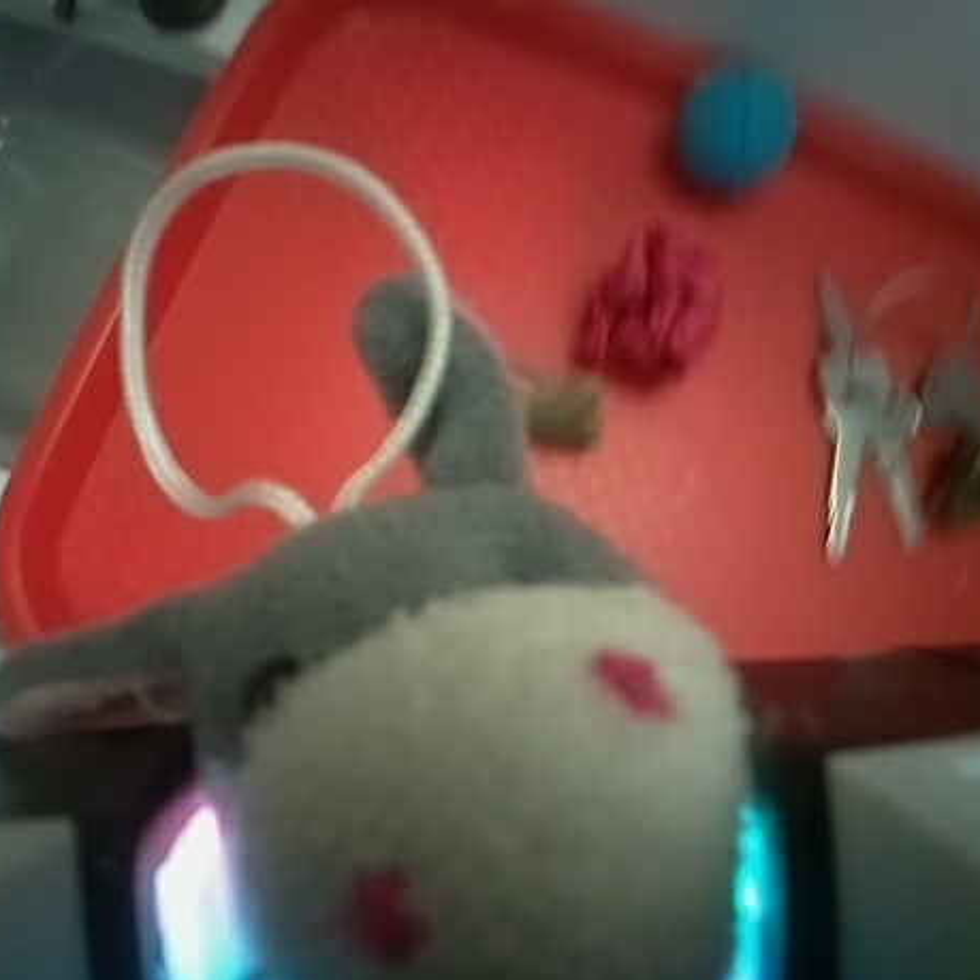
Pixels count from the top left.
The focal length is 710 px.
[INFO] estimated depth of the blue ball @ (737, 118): 22.1 centimeters
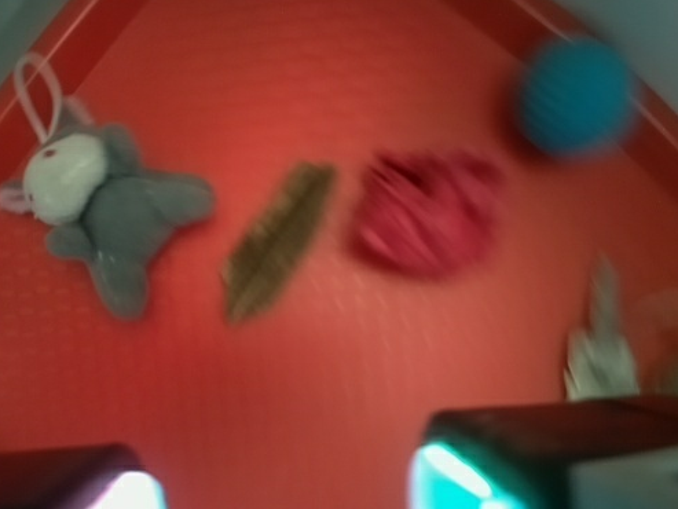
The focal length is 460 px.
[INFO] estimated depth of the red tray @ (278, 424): 17.7 centimeters
